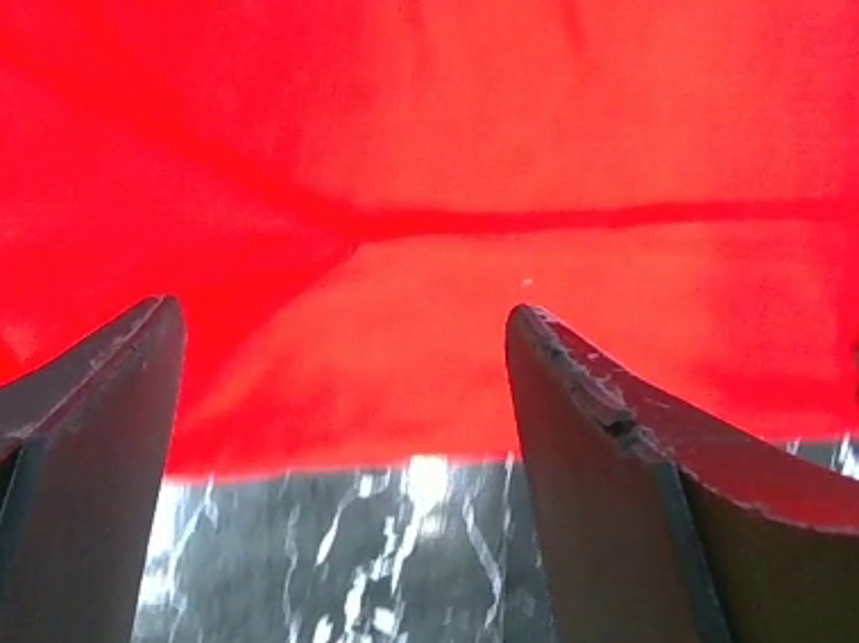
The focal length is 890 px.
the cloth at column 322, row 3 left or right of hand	left
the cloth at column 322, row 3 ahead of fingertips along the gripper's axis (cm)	23.2
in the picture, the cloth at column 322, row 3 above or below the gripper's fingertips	above
